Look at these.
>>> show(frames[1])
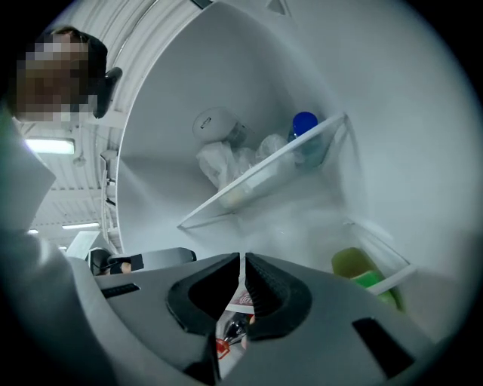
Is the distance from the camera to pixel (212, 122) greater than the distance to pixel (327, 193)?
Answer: no
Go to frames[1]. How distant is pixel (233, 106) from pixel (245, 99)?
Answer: roughly 35 mm
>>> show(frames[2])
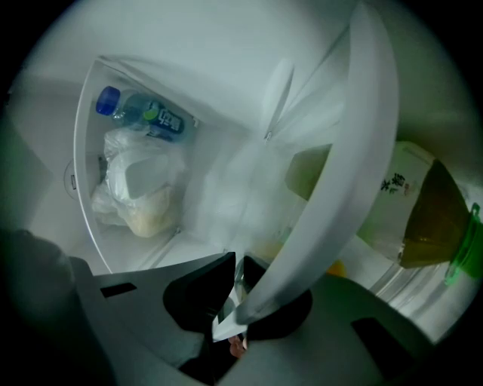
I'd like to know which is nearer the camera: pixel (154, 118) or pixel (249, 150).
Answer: pixel (154, 118)
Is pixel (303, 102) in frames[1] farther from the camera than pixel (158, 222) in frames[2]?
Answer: no
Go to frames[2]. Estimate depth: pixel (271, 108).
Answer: roughly 123 mm
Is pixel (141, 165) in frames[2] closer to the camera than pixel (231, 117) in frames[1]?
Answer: yes
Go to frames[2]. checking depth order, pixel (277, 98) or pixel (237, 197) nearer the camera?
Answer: pixel (277, 98)
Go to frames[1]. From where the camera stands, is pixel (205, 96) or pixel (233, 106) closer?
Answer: pixel (205, 96)
